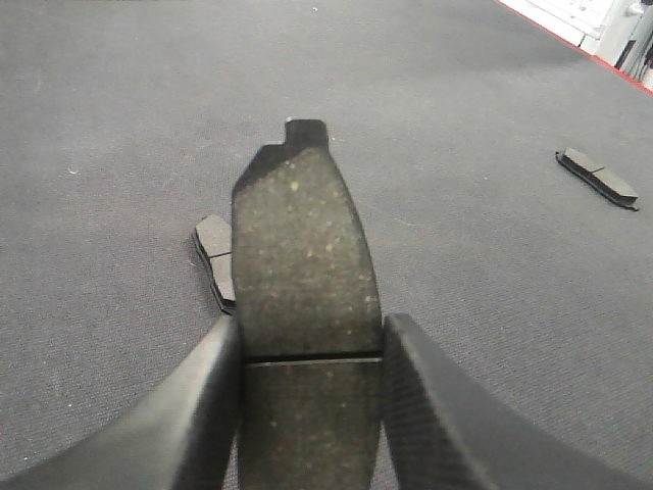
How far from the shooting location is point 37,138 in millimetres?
502

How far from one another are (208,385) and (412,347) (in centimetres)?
4.1

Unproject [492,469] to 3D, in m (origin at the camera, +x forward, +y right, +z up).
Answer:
(0.063, 0.022, -0.031)

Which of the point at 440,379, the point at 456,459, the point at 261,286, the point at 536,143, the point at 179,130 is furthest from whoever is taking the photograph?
the point at 536,143

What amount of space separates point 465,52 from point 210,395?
0.876 meters

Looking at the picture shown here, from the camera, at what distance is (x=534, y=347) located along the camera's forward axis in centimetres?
40.6

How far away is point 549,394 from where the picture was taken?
1.236 feet

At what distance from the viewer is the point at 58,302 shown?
36.6 cm

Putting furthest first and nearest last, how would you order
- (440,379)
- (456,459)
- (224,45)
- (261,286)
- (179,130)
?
1. (224,45)
2. (179,130)
3. (261,286)
4. (440,379)
5. (456,459)

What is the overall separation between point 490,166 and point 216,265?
0.360 meters

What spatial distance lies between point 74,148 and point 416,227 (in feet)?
1.129

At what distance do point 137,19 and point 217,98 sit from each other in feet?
0.800

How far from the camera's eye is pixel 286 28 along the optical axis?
2.672 feet

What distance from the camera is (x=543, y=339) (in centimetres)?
41.4

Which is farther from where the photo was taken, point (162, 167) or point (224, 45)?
point (224, 45)

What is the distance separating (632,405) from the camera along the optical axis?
1.253 feet

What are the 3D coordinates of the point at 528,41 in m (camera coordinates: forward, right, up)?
(0.950, 0.403, 0.341)

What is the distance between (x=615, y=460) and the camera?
34.7 centimetres

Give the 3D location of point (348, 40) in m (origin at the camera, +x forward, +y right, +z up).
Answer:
(0.819, 0.057, 0.297)

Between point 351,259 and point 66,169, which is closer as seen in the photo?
point 351,259

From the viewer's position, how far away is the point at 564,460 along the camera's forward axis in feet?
0.219

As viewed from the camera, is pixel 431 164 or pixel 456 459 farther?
pixel 431 164

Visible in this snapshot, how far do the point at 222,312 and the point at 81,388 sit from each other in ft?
0.344
